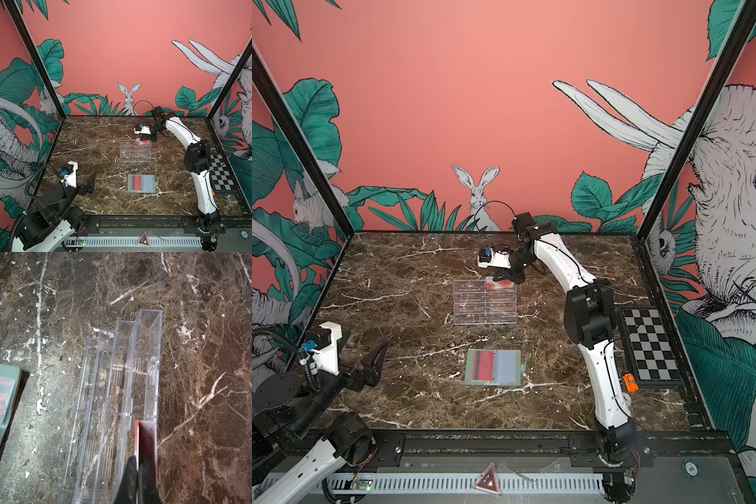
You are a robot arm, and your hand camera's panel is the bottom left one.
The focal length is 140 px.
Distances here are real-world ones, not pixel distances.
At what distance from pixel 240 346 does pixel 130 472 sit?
0.924ft

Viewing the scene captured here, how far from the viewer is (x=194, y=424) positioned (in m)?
0.210

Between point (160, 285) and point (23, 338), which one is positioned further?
point (160, 285)

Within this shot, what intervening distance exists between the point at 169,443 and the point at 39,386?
213 millimetres

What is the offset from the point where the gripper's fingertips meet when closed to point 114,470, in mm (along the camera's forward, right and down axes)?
(103, -22, 68)

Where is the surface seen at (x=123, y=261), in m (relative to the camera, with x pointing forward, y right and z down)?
(0.286, -0.003, -0.213)

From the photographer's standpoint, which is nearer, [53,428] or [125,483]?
[125,483]

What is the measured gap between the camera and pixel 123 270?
0.921 ft

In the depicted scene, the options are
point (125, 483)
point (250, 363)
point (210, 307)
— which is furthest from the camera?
point (210, 307)

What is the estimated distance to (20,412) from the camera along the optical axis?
21.7 centimetres

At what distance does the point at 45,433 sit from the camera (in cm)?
20.9

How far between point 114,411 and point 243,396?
211 millimetres

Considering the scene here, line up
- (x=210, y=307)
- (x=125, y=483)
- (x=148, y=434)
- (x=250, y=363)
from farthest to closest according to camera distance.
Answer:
(x=210, y=307)
(x=250, y=363)
(x=148, y=434)
(x=125, y=483)

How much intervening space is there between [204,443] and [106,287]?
300 mm

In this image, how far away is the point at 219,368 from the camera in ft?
0.757

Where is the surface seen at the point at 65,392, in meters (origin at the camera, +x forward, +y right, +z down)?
(0.224, -0.092, 0.021)

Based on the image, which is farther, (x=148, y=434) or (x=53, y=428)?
(x=53, y=428)

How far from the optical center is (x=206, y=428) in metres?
0.207

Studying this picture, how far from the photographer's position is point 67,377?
9.04 inches

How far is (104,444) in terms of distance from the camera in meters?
0.204

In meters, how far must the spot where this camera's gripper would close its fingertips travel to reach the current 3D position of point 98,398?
0.138

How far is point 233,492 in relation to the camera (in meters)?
0.186

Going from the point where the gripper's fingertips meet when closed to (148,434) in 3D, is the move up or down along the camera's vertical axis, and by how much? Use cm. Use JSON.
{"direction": "up", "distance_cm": 1.8}

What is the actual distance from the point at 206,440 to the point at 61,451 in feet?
0.697

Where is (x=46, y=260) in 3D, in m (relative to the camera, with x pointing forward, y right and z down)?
(0.286, -0.148, -0.207)

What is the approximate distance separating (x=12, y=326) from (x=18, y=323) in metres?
0.011

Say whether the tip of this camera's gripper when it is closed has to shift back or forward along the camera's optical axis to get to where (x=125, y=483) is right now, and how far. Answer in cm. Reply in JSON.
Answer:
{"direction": "back", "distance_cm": 2.6}
